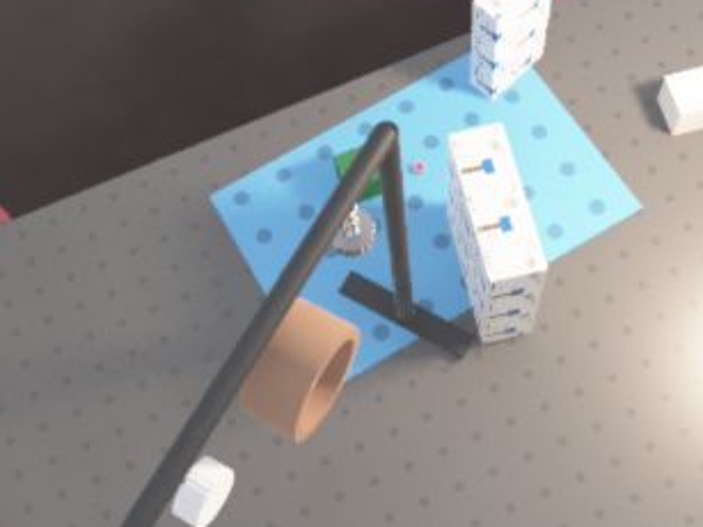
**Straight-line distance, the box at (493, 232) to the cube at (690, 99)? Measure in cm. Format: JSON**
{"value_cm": 36}

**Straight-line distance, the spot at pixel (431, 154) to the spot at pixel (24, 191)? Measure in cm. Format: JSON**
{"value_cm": 94}

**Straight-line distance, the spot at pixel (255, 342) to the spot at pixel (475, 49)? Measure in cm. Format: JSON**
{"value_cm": 62}

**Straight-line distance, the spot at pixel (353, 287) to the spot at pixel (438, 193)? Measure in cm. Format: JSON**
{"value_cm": 16}

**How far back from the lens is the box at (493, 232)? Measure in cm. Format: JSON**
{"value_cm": 101}

